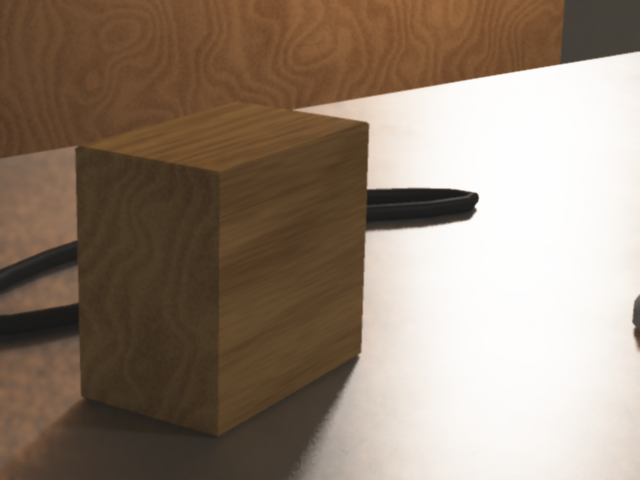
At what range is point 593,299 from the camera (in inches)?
16.90

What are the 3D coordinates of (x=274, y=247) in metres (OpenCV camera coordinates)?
(-0.010, 0.002, 0.339)

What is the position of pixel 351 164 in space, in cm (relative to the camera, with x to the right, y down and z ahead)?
(0.8, -1.8, 36.2)

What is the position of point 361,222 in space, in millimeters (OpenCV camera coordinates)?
(10, -4, 371)

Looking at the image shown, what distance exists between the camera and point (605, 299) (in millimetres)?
430

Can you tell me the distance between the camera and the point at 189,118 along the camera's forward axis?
36.4cm

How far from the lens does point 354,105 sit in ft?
2.222

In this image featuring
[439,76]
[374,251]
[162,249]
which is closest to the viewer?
[162,249]

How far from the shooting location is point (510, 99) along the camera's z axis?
2.292 ft

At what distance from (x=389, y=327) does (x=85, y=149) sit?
4.24 inches

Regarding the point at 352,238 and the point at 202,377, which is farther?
the point at 352,238

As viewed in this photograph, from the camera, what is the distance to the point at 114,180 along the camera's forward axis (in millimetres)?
331

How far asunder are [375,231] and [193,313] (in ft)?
0.551

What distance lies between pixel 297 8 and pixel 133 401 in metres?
0.702

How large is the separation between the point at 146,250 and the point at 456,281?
0.136 metres

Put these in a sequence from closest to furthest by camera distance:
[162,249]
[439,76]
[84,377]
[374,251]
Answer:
[162,249]
[84,377]
[374,251]
[439,76]

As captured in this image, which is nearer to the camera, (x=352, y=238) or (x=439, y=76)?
(x=352, y=238)

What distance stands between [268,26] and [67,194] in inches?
19.73

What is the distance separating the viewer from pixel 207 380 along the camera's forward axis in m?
0.330

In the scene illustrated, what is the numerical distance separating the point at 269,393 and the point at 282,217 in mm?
41

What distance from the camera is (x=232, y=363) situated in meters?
0.332

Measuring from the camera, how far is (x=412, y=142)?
2.003 ft

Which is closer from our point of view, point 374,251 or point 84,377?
point 84,377
